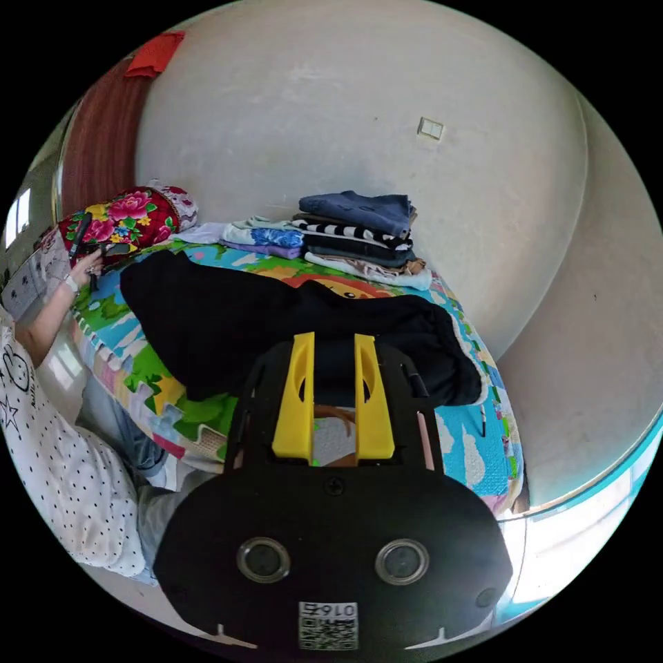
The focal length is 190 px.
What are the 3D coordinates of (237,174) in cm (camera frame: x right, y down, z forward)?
(-71.3, -118.8, 102.0)

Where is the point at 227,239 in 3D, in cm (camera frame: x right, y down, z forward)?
(-58.9, -53.1, 89.9)

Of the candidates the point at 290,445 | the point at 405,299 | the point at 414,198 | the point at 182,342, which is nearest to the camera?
the point at 290,445

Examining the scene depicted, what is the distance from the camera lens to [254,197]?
1.13 meters

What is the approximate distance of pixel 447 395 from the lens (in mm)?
362

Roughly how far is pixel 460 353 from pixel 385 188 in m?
1.11

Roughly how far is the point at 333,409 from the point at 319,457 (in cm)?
9.3

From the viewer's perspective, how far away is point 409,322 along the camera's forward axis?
50.1 centimetres

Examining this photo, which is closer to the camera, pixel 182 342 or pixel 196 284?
pixel 182 342

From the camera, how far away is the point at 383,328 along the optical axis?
19.14 inches

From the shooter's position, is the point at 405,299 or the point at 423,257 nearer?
the point at 405,299

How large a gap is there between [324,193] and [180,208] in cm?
111.4

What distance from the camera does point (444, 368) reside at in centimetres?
37.9

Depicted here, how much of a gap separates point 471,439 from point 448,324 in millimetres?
308

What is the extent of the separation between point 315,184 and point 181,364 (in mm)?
1279

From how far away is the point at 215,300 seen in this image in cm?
51.3

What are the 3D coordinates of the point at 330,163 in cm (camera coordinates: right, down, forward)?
(-2.5, -108.5, 93.2)

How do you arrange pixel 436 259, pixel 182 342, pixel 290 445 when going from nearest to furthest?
pixel 290 445 < pixel 182 342 < pixel 436 259

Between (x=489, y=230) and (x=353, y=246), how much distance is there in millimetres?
1026

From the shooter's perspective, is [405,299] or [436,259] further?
[436,259]

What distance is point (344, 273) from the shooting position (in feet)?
2.95

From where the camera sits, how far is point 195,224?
126.4 centimetres

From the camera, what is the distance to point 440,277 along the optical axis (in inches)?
44.81
